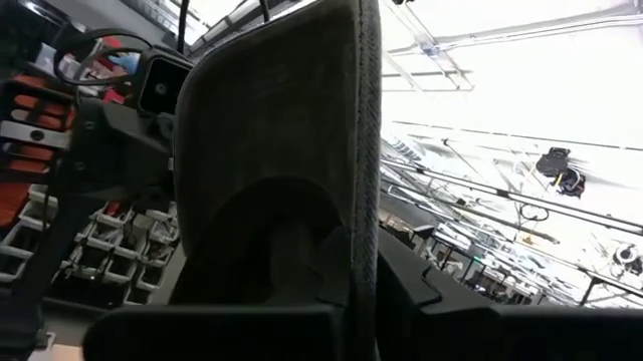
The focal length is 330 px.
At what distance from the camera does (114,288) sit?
7.152 feet

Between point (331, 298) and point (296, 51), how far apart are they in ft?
0.339

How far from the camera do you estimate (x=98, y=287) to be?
212.5 centimetres

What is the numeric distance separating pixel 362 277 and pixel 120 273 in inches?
103.33

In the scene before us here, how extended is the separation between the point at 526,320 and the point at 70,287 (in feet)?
8.713

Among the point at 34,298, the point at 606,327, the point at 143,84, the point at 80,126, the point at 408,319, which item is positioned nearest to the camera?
the point at 606,327

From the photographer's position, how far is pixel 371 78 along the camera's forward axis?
78 millimetres

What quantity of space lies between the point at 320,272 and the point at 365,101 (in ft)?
0.133

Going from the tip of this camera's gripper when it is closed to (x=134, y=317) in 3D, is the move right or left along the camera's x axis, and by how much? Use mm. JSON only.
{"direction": "left", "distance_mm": 31}

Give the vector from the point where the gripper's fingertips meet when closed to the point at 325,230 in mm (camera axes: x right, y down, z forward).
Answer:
(-10, 1, 22)

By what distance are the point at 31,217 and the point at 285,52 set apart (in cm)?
246.3

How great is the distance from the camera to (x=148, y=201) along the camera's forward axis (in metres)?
0.248

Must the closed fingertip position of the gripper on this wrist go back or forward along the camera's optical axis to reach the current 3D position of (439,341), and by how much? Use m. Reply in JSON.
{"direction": "back", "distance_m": 0.059}

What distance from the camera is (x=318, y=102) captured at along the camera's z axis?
129 mm

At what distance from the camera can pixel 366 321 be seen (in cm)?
7.3

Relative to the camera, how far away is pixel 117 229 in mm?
2212

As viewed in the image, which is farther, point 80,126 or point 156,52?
point 156,52

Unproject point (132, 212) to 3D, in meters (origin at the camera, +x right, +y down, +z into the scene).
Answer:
(-1.346, 0.204, 2.271)

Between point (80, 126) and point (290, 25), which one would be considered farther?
point (80, 126)

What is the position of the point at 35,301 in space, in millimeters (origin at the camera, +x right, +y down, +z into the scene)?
(-459, 189, 513)

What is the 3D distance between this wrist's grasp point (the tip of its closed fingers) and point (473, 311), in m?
0.068

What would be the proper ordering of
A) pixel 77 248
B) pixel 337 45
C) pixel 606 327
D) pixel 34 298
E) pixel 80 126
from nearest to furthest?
pixel 606 327
pixel 337 45
pixel 80 126
pixel 34 298
pixel 77 248

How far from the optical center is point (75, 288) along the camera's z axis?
205.2 centimetres

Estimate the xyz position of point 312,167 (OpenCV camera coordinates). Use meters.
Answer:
(-0.004, -0.006, 0.135)

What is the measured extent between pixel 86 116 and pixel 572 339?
25.9 cm

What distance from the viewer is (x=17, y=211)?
192.6 cm

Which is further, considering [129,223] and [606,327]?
[129,223]
